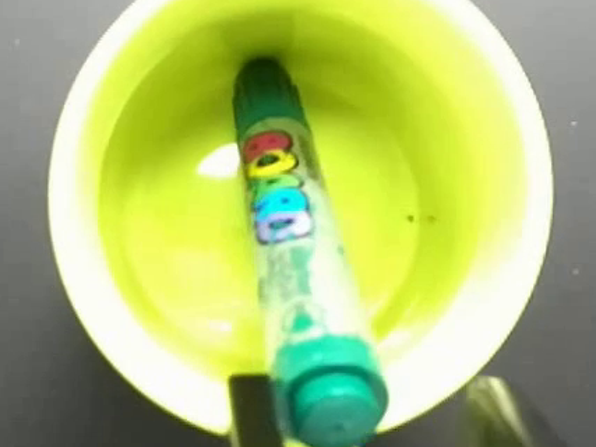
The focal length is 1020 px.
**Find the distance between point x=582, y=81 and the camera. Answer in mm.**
282 millimeters

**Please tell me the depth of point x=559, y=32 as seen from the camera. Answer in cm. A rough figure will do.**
28 centimeters

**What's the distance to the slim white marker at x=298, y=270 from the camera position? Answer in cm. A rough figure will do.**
19 centimeters

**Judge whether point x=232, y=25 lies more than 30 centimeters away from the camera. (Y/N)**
N

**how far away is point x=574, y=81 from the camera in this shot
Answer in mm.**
282 millimeters

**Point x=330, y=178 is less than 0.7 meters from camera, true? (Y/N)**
Y

